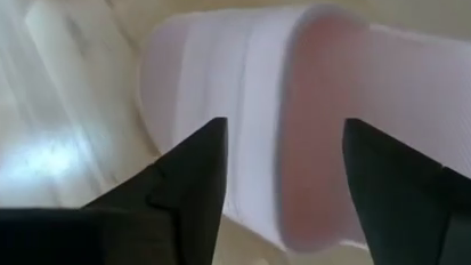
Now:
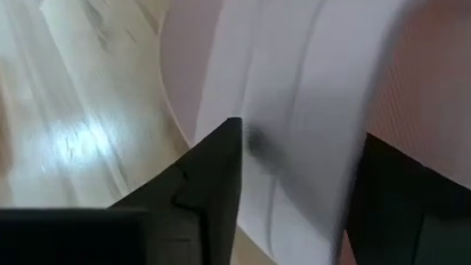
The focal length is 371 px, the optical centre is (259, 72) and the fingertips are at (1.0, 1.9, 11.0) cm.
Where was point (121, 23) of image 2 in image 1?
[98, 35]
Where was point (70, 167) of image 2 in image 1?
[53, 166]
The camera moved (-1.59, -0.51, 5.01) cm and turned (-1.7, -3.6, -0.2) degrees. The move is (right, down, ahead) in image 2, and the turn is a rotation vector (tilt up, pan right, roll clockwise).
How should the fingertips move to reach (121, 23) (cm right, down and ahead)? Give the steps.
Match in image 1: (98, 35)
Lens distortion: small
With the camera's turn undone = (98, 35) rotated by (1.7, 3.6, 0.2) degrees = (125, 24)
Parallax in x = 125 - 121 = 4 px, too small to triangulate
Depth by eye: about 25.2 cm
Right of the camera = (x - centre x) * depth / focal length = (121 - 259) * 25.2 / 371 = -9.4 cm
Down from the camera = (y - centre y) * depth / focal length = (23 - 72) * 25.2 / 371 = -3.3 cm
Offset = (right, down, depth) - fingertips = (-9.4, -3.3, 25.2) - (1.0, 1.9, 11.0) = (-10.4, -5.2, 14.2) cm
Would the fingertips close on that exact spot? no
